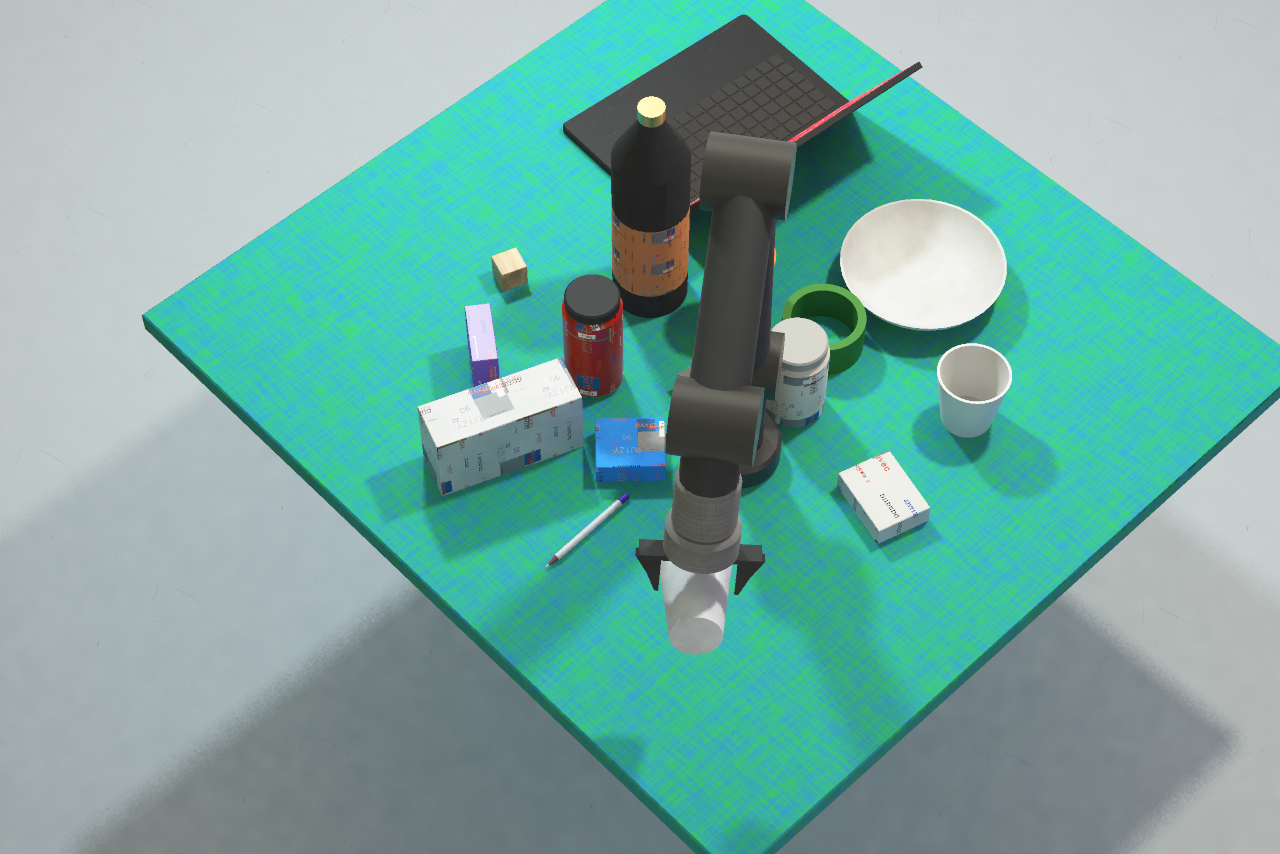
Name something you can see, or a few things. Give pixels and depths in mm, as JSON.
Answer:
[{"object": "cube", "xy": [509, 269], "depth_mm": 2812}, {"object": "jar", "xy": [593, 335], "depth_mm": 2643}]

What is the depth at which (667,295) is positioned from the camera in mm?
2785

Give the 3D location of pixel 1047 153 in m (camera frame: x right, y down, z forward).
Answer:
(0.641, -0.430, 3.814)

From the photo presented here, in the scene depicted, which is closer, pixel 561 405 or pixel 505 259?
pixel 561 405

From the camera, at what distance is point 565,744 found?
321.6 centimetres

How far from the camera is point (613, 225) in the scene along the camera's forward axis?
2.72 m

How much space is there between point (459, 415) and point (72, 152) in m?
1.45

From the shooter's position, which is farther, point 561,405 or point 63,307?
point 63,307

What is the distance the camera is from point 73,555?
133.22 inches

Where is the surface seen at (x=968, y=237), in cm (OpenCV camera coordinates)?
(38.6, -22.3, 285.2)

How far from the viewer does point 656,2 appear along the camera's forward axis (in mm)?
3104

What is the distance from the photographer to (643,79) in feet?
9.88

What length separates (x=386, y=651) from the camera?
10.815 feet

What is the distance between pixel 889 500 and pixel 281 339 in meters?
0.72

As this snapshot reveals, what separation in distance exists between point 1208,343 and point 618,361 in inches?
26.95

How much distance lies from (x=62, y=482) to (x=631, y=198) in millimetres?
1193

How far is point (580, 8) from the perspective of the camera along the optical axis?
13.105 feet

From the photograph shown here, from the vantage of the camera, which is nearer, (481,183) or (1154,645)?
(481,183)
